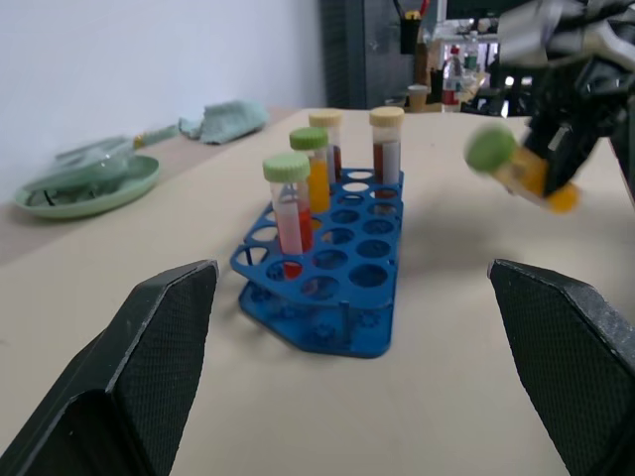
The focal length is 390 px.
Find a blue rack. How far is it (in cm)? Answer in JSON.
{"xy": [342, 278], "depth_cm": 27.4}
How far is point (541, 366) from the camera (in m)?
0.080
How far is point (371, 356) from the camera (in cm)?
26.3
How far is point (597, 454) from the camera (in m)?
0.064
